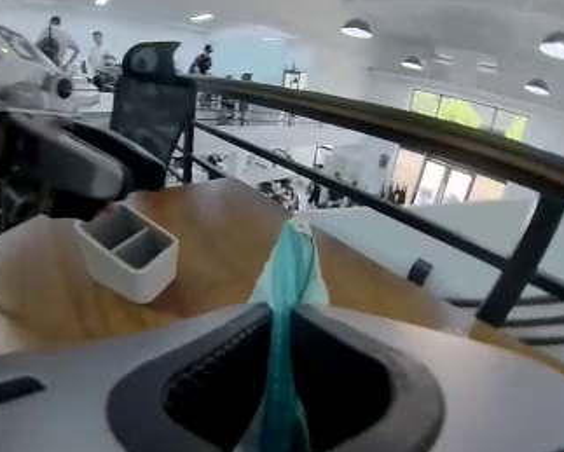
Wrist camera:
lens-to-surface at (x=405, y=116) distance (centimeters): 51.2
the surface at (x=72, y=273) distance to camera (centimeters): 34.7
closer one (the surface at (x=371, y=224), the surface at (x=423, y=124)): surface at (x=423, y=124)
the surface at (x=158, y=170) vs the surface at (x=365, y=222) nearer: surface at (x=158, y=170)
